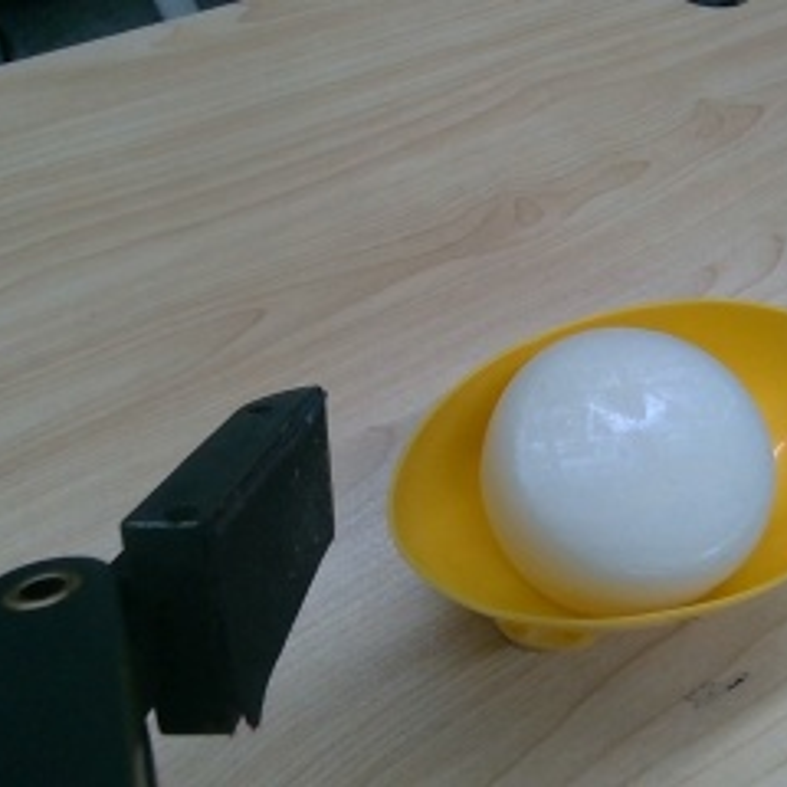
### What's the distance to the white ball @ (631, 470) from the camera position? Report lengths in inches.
5.9 inches.

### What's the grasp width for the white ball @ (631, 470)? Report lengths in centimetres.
6.3 centimetres.

